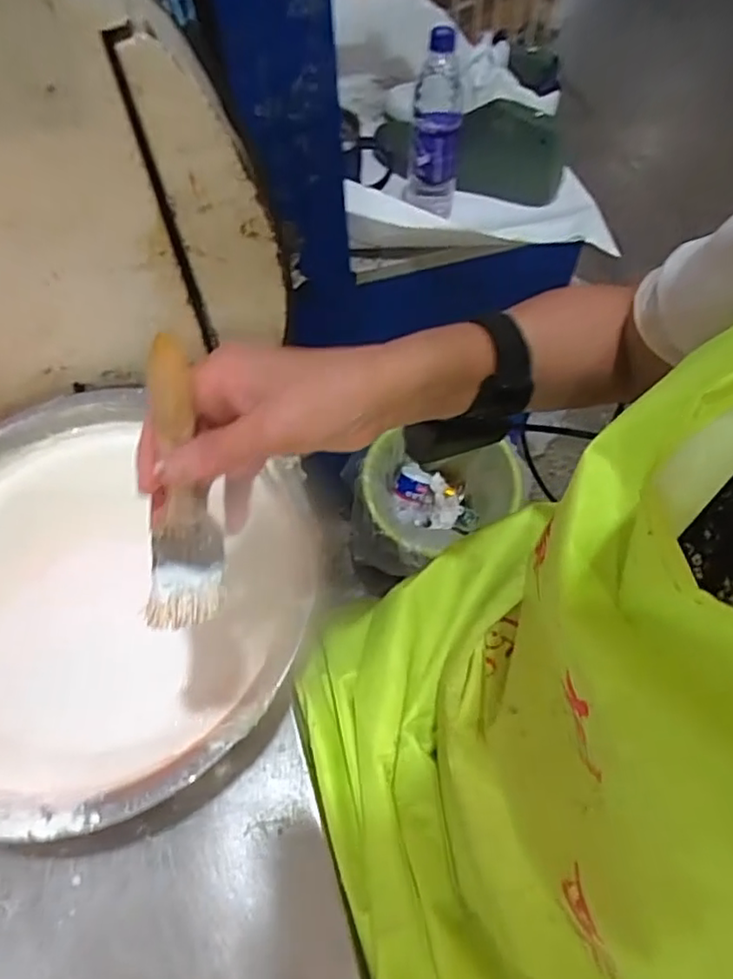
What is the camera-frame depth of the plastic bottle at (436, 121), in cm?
79.1
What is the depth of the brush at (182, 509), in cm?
30.7
